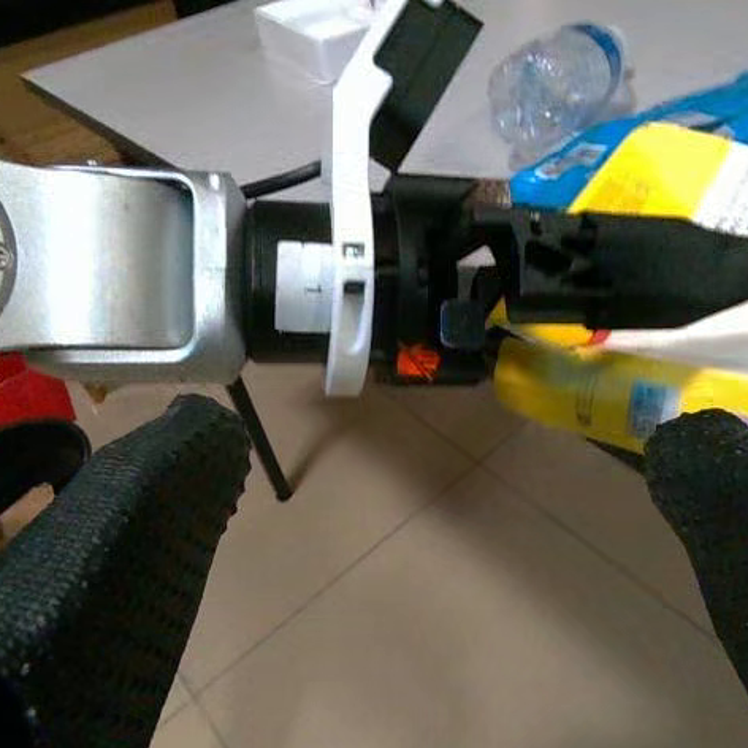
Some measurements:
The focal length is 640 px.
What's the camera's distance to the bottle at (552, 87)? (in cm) 31.1 cm
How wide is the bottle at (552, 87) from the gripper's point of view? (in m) 0.050 m
